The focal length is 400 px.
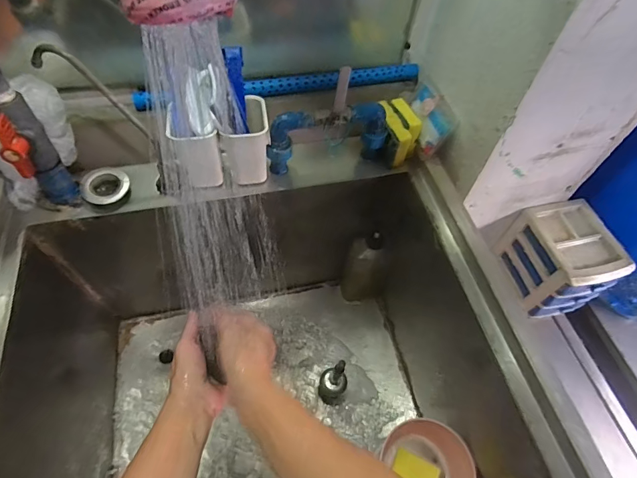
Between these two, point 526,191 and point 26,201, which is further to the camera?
point 526,191

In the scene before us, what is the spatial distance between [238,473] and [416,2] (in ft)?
2.965

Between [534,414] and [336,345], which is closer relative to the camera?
[534,414]

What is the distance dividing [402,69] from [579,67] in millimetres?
304

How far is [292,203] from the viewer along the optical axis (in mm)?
981

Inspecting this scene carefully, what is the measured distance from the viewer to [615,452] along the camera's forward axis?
2.279ft

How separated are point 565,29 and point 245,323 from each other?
1.560ft

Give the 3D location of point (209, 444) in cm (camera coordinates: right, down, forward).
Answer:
(-22.2, 41.6, 80.5)

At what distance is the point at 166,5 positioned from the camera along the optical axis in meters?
0.224

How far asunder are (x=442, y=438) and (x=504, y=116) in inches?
22.02

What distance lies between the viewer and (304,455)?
353 millimetres

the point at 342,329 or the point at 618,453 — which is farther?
the point at 342,329

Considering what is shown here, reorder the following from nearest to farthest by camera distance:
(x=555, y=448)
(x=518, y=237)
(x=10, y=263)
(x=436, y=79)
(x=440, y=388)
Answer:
1. (x=555, y=448)
2. (x=10, y=263)
3. (x=436, y=79)
4. (x=518, y=237)
5. (x=440, y=388)

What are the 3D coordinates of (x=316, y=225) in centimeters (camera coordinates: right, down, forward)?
(-0.6, -3.5, 100.9)

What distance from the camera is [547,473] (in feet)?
1.505

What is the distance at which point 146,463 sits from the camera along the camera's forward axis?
0.354 metres

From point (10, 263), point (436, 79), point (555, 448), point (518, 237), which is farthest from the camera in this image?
point (518, 237)

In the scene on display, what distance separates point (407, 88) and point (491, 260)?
35.5 centimetres

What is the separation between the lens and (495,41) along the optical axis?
0.537 m

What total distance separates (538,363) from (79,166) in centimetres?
75.9

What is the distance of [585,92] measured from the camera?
52.8cm

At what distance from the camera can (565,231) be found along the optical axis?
73.1 centimetres

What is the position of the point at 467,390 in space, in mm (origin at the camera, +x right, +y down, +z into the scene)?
(311, 316, 829)
